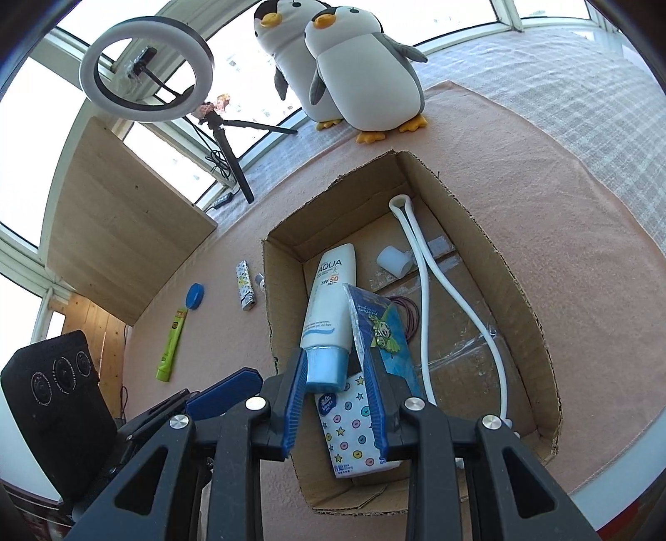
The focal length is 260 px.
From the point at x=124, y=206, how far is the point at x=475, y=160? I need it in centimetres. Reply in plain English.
About 65.0 cm, straight-line.
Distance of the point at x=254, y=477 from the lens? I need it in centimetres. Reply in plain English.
5.2 cm, roughly.
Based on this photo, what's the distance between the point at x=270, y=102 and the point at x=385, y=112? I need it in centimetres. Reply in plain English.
It's about 33.2 cm.
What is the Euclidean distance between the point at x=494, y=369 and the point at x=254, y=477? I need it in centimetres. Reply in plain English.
They're about 17.0 cm apart.
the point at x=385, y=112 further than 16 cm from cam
yes
